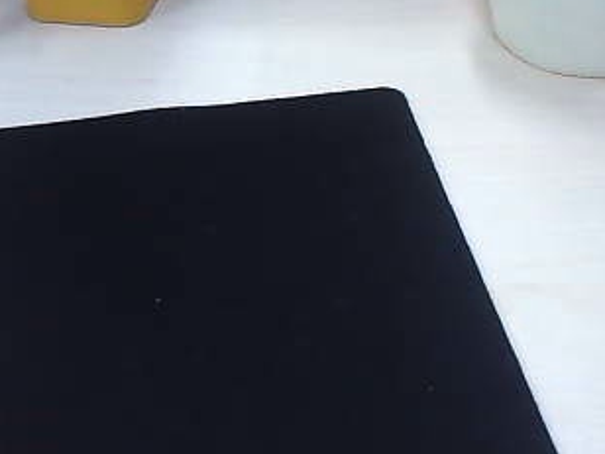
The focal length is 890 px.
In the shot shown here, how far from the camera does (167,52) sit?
0.40 meters

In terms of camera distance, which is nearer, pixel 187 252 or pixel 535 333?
pixel 535 333

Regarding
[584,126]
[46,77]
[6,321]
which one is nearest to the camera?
[6,321]

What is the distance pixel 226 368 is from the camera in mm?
260

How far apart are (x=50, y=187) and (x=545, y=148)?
185mm

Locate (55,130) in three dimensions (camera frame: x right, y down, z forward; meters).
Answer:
(-0.098, -0.038, 0.352)

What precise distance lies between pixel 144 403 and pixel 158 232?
2.78 inches

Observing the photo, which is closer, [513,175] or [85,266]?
[85,266]

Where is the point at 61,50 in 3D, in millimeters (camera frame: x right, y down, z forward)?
(-110, -81, 402)

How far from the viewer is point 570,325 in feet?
0.89

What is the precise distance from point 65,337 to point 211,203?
0.07 meters

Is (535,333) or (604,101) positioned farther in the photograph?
(604,101)

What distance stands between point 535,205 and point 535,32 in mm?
89

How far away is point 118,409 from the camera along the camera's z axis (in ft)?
0.82

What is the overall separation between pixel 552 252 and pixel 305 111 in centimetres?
11.5

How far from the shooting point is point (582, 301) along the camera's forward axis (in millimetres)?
279

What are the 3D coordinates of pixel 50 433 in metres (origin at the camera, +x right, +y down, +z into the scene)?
(-0.068, 0.056, 0.246)

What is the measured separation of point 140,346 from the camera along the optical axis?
26.7 centimetres

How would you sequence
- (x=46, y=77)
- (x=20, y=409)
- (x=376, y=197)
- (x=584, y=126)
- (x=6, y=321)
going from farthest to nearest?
(x=46, y=77)
(x=584, y=126)
(x=376, y=197)
(x=6, y=321)
(x=20, y=409)

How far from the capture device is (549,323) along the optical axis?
10.72 inches

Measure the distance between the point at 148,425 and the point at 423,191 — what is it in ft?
0.42

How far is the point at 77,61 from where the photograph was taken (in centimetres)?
39.4

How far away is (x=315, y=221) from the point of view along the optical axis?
307 millimetres
